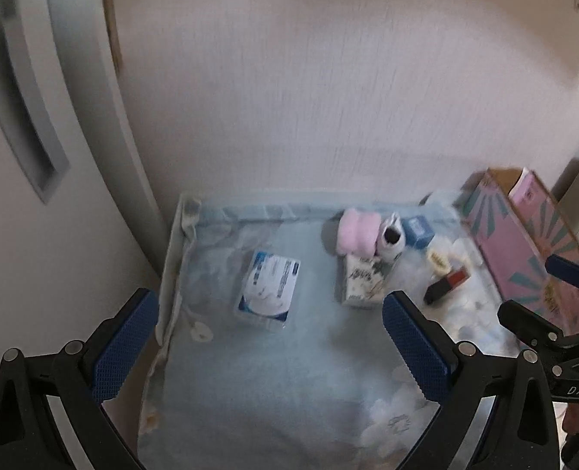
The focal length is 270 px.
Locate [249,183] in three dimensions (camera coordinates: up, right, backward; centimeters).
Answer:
(6.7, -5.2, -33.9)

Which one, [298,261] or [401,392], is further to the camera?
[298,261]

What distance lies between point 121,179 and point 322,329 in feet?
0.915

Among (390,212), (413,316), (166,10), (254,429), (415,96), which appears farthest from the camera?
(390,212)

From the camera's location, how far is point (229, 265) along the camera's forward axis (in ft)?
1.047

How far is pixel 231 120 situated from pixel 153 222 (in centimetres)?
16.2

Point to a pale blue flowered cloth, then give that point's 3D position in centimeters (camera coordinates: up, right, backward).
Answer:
(272, 404), at (-17.0, -1.4, -22.7)

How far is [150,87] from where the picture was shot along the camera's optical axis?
216 mm

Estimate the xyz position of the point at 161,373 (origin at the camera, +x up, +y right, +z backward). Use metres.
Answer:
(-0.150, -0.133, -0.230)

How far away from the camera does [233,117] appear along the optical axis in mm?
264

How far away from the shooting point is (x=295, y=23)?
0.192m

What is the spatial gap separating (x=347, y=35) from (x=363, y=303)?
0.295m

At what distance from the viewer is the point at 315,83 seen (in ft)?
0.808

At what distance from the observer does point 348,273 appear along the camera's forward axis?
12.65 inches

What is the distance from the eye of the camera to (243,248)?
33.5 cm

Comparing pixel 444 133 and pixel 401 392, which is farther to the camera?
pixel 444 133

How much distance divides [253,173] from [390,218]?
0.195m

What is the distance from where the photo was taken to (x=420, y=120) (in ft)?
0.969
